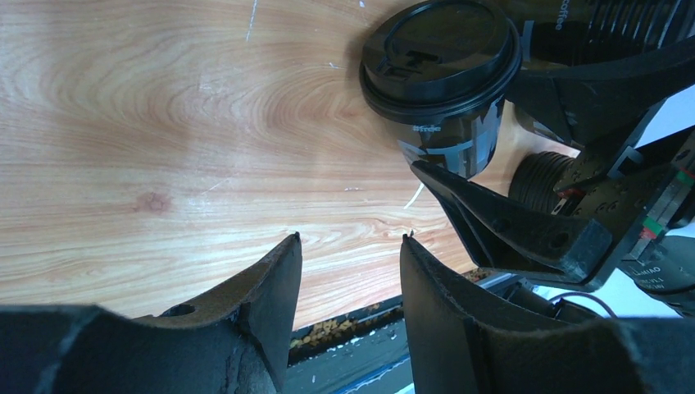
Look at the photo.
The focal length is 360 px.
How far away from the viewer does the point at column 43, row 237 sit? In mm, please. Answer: around 153 mm
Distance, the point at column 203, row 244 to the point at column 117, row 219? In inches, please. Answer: around 1.8 in
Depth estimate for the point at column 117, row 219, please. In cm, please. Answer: around 16.9 cm
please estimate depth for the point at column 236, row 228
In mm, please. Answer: around 213 mm
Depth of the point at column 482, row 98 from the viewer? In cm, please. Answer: around 17.9 cm
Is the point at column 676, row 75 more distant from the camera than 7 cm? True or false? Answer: true
